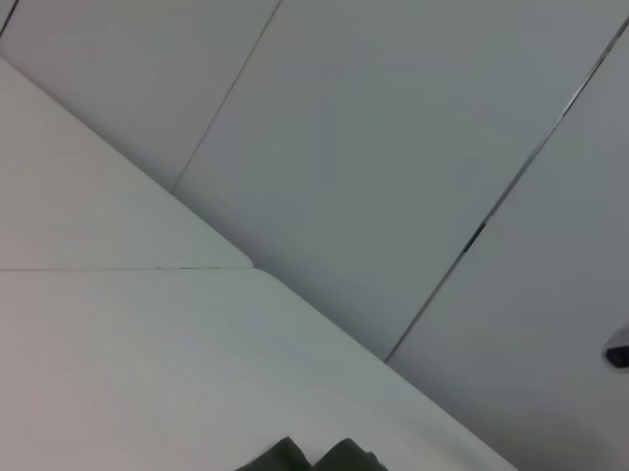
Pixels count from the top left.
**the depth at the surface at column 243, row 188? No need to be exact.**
0.92 m.

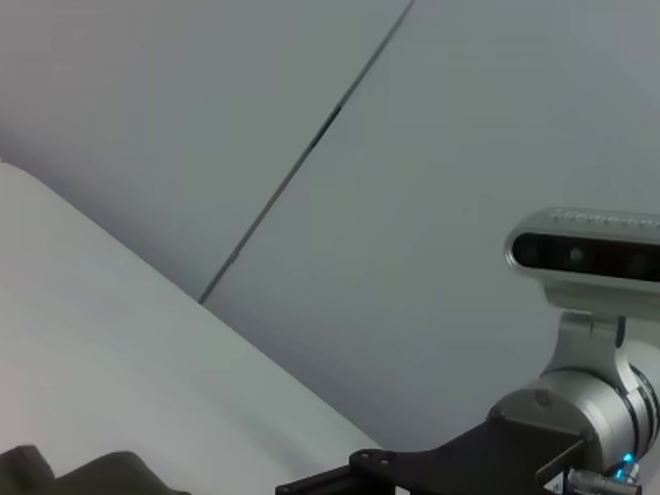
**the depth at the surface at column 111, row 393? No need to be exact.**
0.57 m.

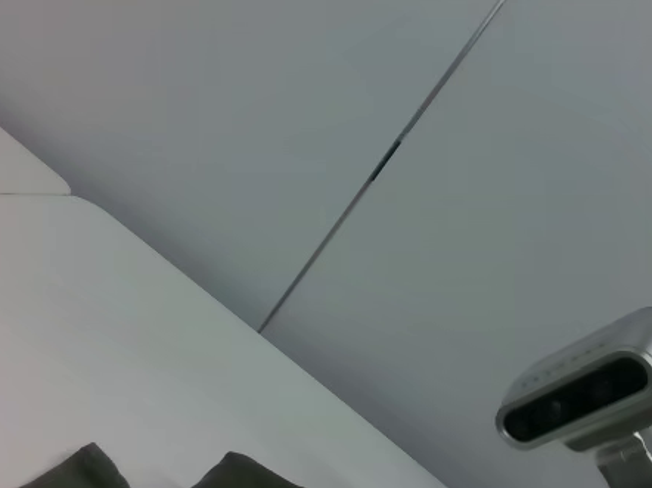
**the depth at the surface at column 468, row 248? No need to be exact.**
0.79 m.

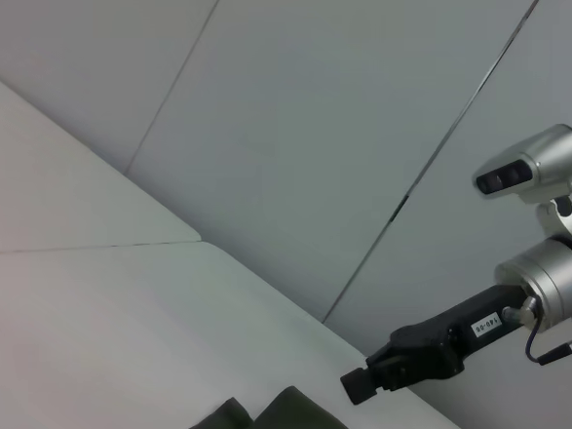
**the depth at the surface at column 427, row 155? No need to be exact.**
0.80 m.

